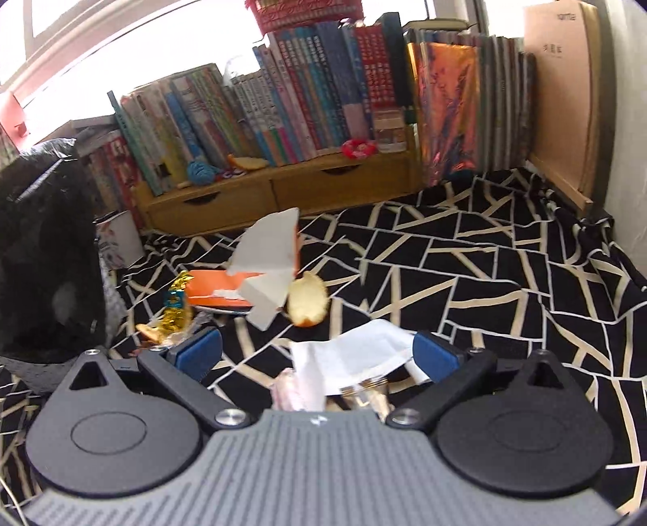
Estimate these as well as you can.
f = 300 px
Prompt: Estimate how far the point at x=219, y=86 lies from the point at x=160, y=82 in the physical scene. Round it.
Response: Roughly 12cm.

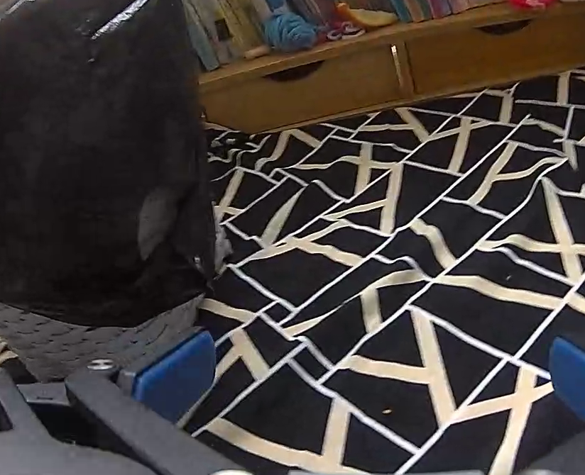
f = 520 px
Prompt: Estimate how far the point at x=555, y=47 lies from the point at x=476, y=313 in the physical scene. Round it.
Response: Roughly 37cm.

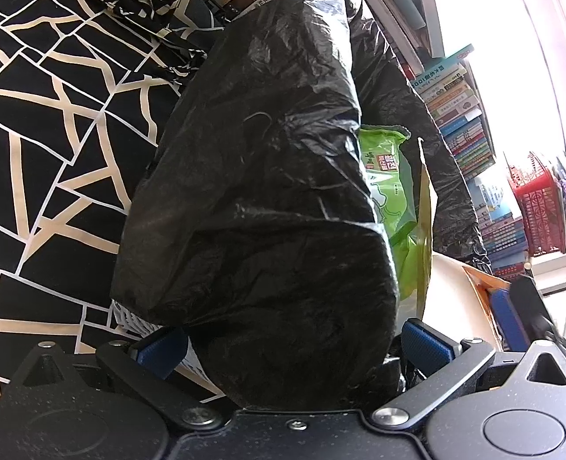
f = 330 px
Prompt: Estimate how far the point at x=539, y=214 lies from the point at x=384, y=120 in the physical scene. Round it.
Response: Roughly 47cm.

